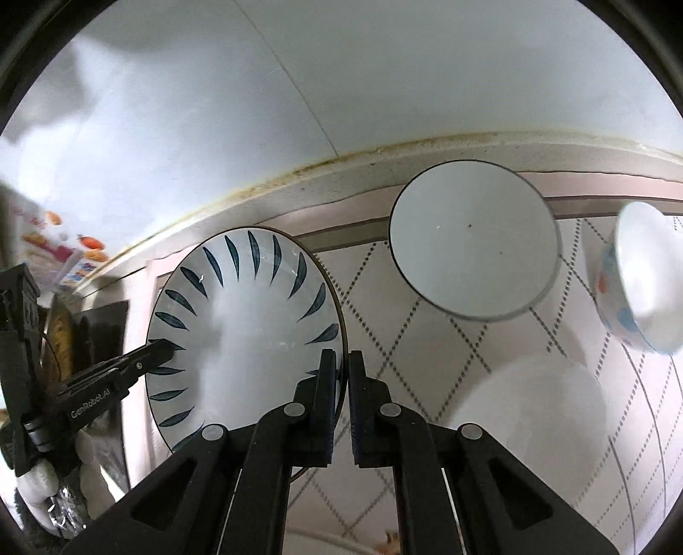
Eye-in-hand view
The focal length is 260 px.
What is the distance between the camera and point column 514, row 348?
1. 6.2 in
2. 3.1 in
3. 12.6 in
1.
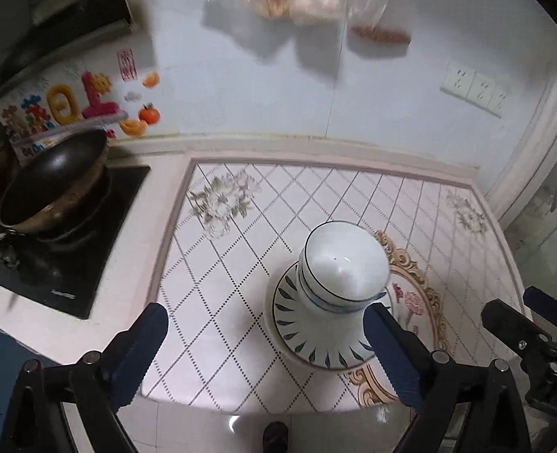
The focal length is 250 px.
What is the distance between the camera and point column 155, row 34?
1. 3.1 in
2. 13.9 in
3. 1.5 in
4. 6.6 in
2.
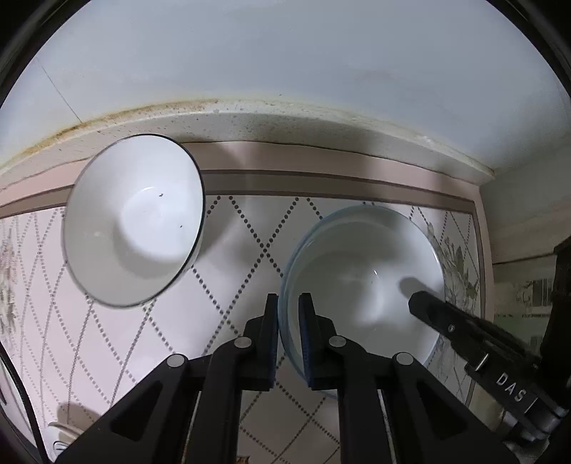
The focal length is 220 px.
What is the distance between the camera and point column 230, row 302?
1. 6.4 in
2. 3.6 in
1.
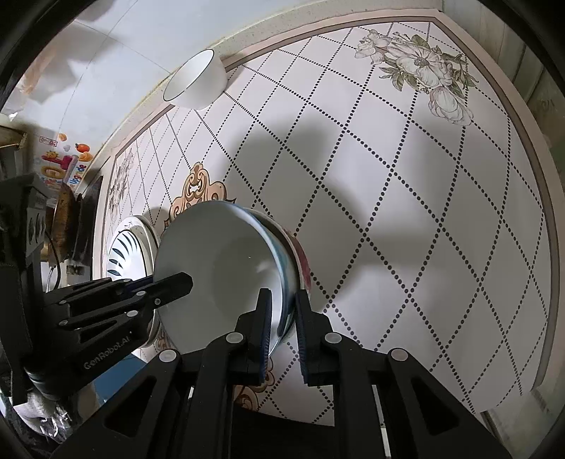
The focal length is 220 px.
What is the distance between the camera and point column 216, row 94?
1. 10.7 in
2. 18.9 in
1.
